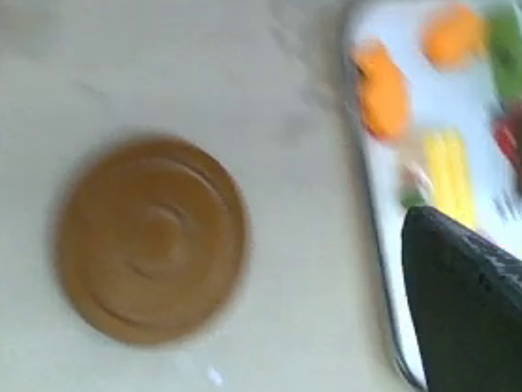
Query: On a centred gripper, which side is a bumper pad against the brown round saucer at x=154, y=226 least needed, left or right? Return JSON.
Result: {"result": "right"}
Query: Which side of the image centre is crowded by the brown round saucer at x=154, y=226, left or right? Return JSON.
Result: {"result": "left"}
